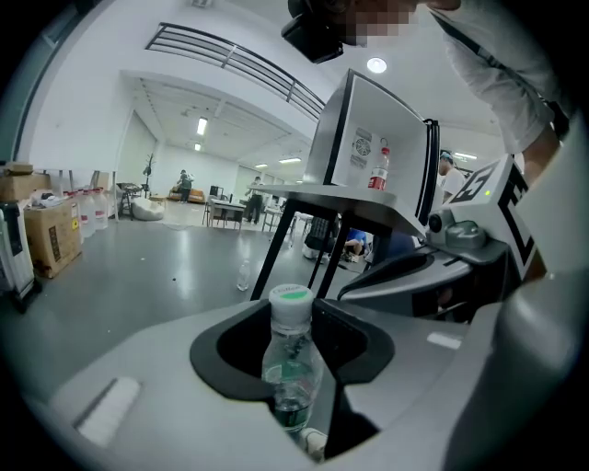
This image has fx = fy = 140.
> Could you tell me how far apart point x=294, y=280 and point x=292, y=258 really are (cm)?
Just about 63.0 cm.
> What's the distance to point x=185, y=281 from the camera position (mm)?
About 897 mm from the camera.
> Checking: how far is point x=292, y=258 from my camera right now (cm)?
Close to 204.1 cm.
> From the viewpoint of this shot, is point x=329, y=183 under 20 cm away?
No
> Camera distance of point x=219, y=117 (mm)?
It's 2673 mm away.
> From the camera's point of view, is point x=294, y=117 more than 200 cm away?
Yes
